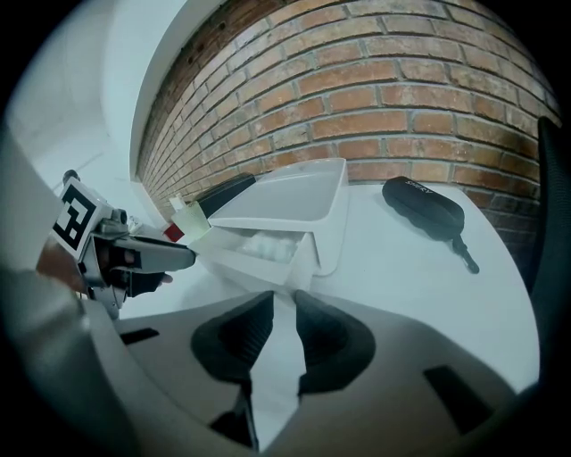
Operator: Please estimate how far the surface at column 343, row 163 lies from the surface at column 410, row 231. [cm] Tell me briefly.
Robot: Somewhere around 17.2 cm.
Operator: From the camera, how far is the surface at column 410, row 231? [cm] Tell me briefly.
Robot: About 16.3 cm from the camera.
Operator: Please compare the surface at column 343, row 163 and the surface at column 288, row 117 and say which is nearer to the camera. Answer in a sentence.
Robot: Pretty sure it's the surface at column 343, row 163.
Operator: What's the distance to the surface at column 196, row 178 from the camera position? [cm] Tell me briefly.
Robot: Estimated at 65.7 cm.
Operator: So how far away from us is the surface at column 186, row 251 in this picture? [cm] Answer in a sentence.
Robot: The camera is 15.0 cm from the surface at column 186, row 251.
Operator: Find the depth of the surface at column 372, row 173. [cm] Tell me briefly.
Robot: 29.7 cm, roughly.
